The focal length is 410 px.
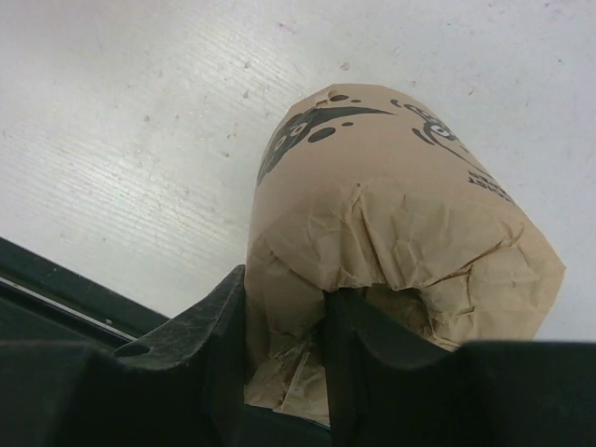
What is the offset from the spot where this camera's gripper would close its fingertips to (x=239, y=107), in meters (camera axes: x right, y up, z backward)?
(-0.030, 0.088, -0.094)

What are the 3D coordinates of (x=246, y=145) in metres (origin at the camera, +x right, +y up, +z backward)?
(-0.032, 0.048, -0.249)

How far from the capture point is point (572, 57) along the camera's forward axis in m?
0.256

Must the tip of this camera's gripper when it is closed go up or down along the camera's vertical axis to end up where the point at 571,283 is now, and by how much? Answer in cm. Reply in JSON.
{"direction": "down", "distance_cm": 2.5}

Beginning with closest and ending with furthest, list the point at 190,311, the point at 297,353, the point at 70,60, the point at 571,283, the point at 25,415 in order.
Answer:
the point at 25,415 < the point at 190,311 < the point at 297,353 < the point at 70,60 < the point at 571,283

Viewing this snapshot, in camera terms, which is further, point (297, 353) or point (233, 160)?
point (233, 160)

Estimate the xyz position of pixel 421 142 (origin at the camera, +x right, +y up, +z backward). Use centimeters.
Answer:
(3.8, 2.5, -12.5)

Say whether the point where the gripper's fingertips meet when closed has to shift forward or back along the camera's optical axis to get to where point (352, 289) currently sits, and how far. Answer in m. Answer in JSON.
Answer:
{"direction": "back", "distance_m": 0.036}

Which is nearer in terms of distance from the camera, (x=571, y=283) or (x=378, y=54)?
(x=378, y=54)

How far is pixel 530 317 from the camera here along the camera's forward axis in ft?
0.391

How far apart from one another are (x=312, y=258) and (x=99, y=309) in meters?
0.210

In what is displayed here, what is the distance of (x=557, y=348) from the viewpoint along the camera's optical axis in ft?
0.109

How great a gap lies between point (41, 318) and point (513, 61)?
0.341 metres

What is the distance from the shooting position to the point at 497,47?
25.1 centimetres

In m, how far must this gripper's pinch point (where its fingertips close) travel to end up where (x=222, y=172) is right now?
0.120

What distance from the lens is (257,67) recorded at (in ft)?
0.787

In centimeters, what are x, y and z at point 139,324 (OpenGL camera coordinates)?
(-10.5, -6.7, -26.5)

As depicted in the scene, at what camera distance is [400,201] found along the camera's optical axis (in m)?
0.102

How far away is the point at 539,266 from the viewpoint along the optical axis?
111 mm

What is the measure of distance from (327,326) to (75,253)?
20.4 cm

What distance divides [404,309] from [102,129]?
20.5 centimetres

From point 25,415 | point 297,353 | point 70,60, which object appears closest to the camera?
point 25,415

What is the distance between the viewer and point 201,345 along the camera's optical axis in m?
0.074

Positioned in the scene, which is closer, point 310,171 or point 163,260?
point 310,171

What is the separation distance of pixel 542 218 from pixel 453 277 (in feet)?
0.685

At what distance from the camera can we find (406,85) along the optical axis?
0.250 metres

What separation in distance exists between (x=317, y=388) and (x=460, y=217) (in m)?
0.072
